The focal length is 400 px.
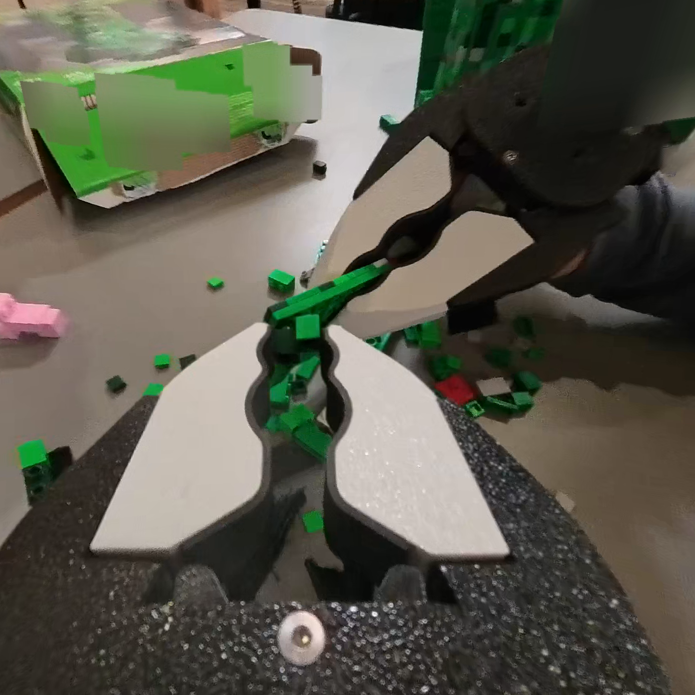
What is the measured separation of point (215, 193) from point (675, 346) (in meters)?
0.345

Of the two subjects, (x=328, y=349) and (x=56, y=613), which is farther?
(x=328, y=349)

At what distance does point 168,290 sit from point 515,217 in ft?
0.687

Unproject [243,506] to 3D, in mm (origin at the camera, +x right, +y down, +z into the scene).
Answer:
(-18, 28, 67)

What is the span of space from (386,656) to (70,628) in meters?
0.041

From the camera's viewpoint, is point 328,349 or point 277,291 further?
point 277,291

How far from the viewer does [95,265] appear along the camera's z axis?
0.270 metres

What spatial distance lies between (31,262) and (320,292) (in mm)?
248

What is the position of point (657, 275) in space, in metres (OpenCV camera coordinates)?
(0.153, -0.035, 0.228)

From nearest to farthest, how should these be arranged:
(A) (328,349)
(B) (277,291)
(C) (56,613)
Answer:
(C) (56,613) < (A) (328,349) < (B) (277,291)

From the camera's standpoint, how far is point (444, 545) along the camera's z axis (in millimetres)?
66

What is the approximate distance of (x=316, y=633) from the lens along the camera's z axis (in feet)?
0.163

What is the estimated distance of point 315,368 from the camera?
23.2 centimetres

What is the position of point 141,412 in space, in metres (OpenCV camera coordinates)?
(-0.047, 0.014, 0.084)

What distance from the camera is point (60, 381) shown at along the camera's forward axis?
20.8 cm

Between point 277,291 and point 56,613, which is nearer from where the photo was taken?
point 56,613

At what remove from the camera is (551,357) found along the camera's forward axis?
25.7cm

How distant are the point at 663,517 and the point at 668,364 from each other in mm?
100

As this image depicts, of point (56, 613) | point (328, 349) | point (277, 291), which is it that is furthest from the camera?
point (277, 291)

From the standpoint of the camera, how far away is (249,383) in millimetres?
96

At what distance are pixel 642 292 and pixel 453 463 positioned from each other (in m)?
0.214

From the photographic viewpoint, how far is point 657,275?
0.228 metres

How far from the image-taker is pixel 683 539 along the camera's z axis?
7.70 inches
